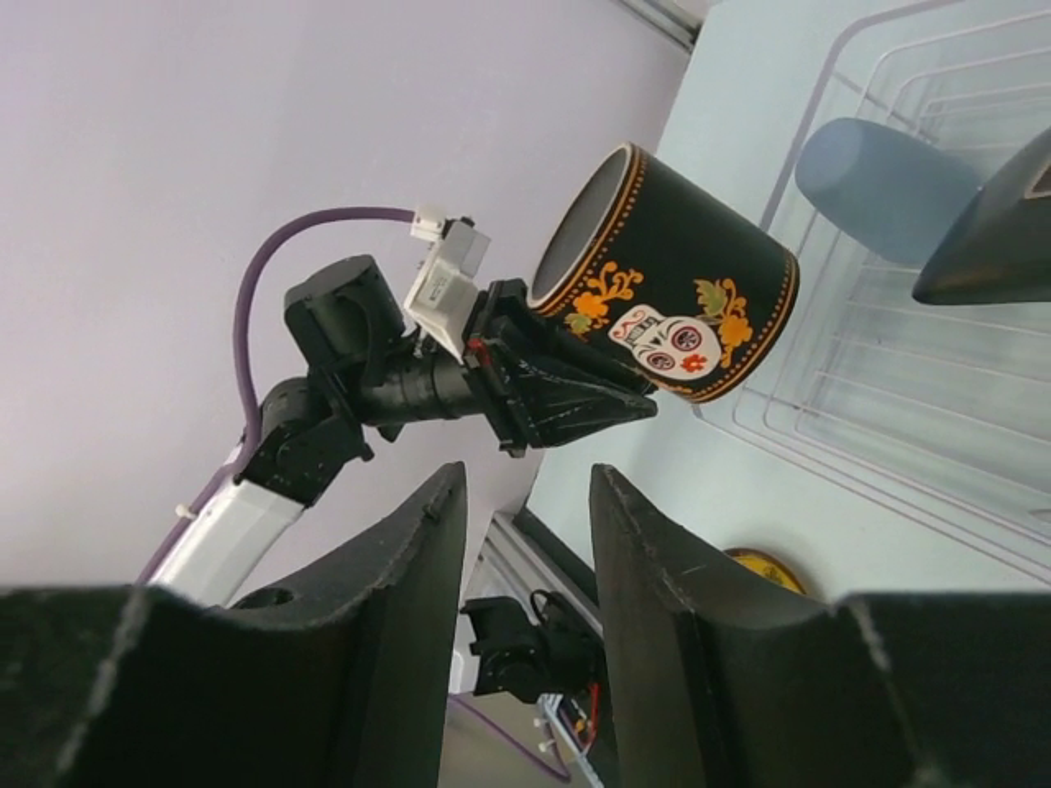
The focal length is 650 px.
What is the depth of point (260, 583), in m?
0.86
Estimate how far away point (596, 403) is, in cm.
42.5
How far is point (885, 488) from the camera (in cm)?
45.9
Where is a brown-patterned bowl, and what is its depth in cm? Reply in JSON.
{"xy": [665, 279], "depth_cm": 31.2}
